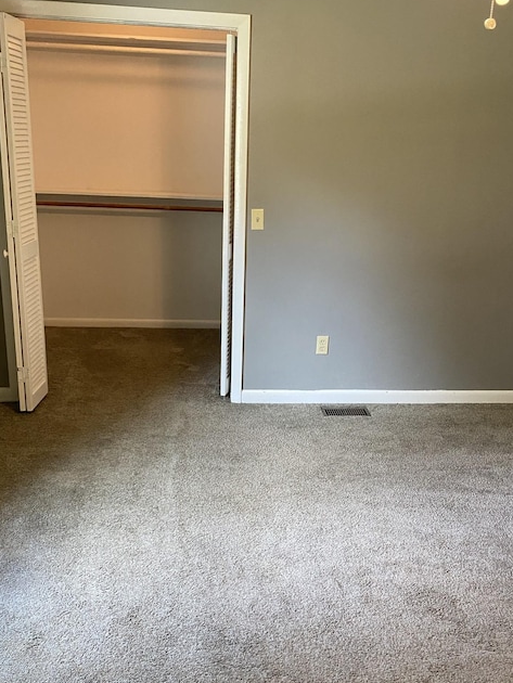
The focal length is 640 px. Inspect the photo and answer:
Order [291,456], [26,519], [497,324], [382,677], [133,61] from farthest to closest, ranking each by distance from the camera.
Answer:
[133,61], [497,324], [291,456], [26,519], [382,677]

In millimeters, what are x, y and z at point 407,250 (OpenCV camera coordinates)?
(891, -533, 3773)

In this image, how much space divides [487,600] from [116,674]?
1.29 m

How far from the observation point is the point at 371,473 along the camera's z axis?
3.13 metres

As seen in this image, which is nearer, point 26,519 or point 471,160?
point 26,519

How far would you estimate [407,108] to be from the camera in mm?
3573

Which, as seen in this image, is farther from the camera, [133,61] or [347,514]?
[133,61]

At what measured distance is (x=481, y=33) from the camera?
3.51 m

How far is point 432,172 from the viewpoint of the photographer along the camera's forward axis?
3661 millimetres

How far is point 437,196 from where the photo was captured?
370 centimetres

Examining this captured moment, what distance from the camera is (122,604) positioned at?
7.11 feet

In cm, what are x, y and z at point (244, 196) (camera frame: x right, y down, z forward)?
(-7, -81, 362)

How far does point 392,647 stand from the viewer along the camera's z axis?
1987mm

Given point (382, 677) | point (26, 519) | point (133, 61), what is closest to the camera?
point (382, 677)

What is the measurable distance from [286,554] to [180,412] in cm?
148

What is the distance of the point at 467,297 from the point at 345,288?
30.0 inches

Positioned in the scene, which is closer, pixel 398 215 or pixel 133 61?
pixel 398 215

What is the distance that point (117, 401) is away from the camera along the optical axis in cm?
391

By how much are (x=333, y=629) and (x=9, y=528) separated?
138cm

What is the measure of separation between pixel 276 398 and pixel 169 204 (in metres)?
2.11

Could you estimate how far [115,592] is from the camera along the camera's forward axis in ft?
7.31

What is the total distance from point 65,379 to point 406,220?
240cm

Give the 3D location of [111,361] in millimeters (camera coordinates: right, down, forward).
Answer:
(-1047, 147, 4633)
